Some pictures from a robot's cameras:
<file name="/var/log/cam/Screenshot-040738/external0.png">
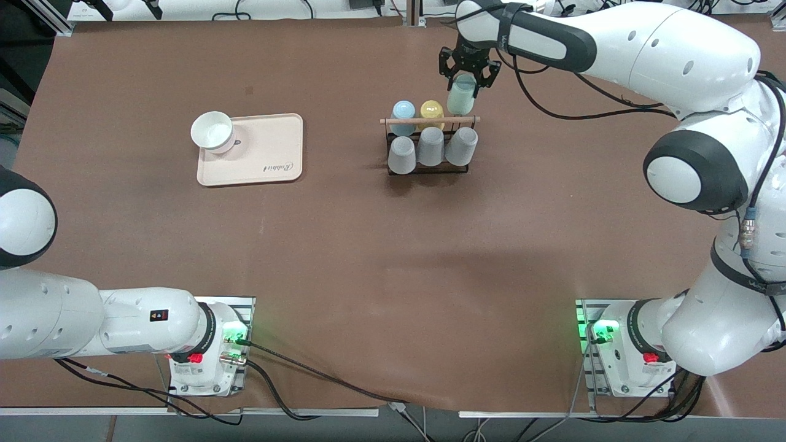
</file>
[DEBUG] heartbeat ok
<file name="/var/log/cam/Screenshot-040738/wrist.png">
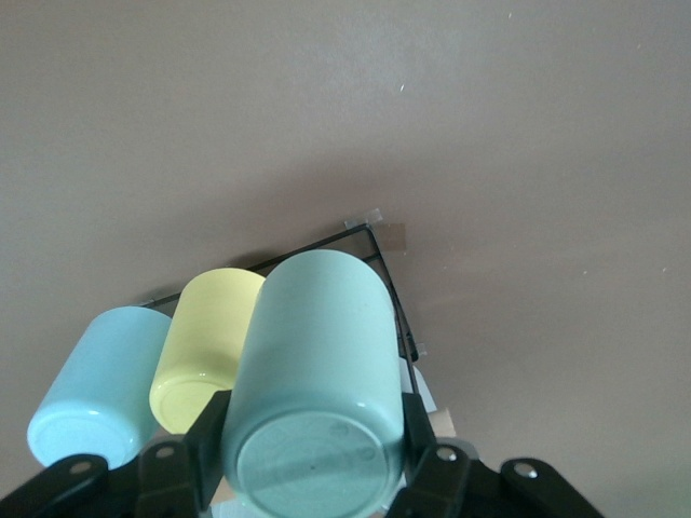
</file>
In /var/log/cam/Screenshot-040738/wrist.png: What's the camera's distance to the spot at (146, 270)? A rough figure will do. 36 centimetres.
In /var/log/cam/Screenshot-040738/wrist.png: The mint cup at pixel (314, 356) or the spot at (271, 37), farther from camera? The spot at (271, 37).
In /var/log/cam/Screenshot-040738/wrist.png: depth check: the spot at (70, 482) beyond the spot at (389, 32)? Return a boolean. False
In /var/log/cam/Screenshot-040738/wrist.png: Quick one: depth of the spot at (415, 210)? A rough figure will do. 34 centimetres.
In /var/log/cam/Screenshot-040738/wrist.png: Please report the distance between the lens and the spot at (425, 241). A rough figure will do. 35 centimetres.
